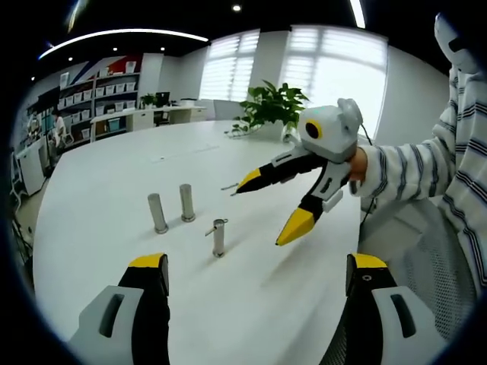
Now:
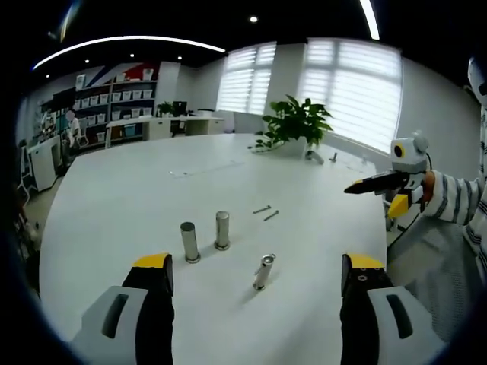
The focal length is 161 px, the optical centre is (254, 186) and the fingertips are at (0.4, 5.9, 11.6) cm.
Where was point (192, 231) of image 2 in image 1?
[157, 200]
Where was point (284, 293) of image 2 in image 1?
[244, 260]
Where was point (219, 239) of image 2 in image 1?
[185, 211]
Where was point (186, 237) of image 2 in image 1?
[153, 207]
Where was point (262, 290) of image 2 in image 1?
[222, 257]
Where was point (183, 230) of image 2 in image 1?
[149, 200]
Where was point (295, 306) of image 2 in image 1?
[254, 273]
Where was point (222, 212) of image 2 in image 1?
[185, 185]
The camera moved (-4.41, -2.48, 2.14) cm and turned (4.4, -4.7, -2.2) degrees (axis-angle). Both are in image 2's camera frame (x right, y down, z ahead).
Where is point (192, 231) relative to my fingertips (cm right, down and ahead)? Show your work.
In image 1: (157, 200)
Lens distortion: too large to triangulate
Depth ≈ 18.9 cm
Right of the camera ≈ -7.8 cm
Down from the camera ≈ 5.7 cm
From the fingertips = (right, down, depth) − fingertips = (-7.8, 5.7, 18.9) − (0.4, 5.9, 11.6) = (-8.2, -0.2, 7.3) cm
Between the fingers? no
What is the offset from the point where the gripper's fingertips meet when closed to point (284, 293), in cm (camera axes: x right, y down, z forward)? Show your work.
In image 1: (244, 260)
Lens distortion: too large to triangulate
Depth ≈ 18.5 cm
Right of the camera ≈ 4.2 cm
Down from the camera ≈ 14.8 cm
From the fingertips = (right, down, depth) − fingertips = (4.2, 14.8, 18.5) − (0.4, 5.9, 11.6) = (3.8, 8.9, 6.9) cm
Between the fingers? no
